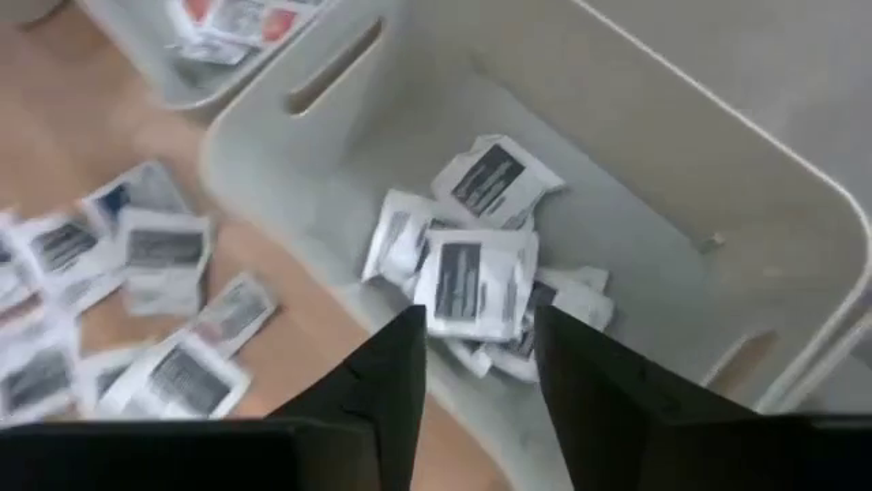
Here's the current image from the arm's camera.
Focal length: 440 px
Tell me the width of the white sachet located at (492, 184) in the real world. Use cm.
4.8 cm
